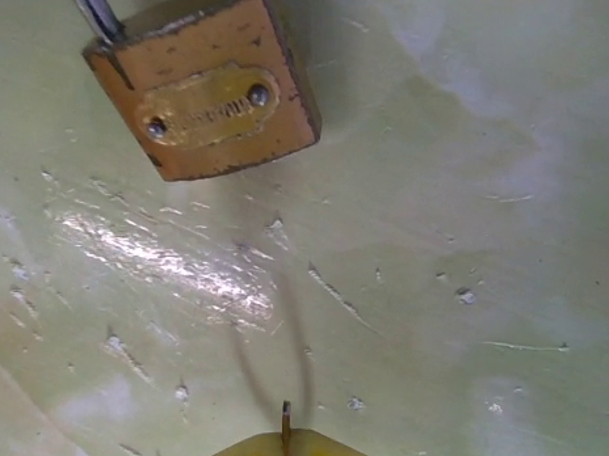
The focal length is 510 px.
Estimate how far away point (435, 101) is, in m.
0.086
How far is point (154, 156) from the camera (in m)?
0.085
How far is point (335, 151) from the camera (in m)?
0.092
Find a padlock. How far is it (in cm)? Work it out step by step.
Location: (201, 72)
Opposite edges: (96, 74), (279, 5)
Apparent size = sqrt((279 - 96)**2 + (74 - 5)**2) = 196 px
Physical size ~ 2.9 cm
Distance from the camera = focal length * physical size / apparent size = 510 * 2.9 / 196 = 7.5 cm
